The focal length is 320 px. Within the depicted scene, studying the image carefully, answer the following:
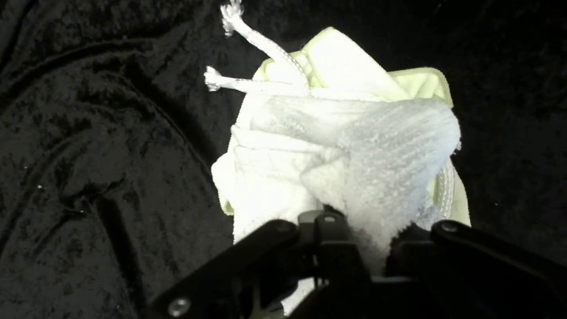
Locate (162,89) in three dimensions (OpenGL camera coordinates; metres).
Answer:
(-0.137, 0.081, -0.364)

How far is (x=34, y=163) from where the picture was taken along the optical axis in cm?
40.3

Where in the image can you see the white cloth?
(398,150)

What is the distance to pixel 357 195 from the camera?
0.134m

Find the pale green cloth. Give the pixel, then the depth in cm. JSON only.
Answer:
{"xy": [345, 53], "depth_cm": 29.8}

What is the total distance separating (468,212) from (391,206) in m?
0.217

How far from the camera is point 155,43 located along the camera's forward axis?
1.199 ft

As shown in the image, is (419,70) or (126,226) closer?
(419,70)

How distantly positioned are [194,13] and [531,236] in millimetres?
399

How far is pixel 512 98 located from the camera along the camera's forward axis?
293mm

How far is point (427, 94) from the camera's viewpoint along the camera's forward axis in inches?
11.74

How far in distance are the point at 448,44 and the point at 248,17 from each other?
20.0 cm

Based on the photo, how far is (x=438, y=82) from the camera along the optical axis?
0.975 ft

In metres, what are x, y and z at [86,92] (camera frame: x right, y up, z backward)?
(-0.235, 0.082, -0.385)

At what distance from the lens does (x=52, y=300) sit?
1.310 feet

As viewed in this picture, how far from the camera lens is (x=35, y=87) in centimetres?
40.0

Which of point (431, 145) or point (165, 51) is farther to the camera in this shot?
point (165, 51)

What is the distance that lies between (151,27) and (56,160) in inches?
7.82
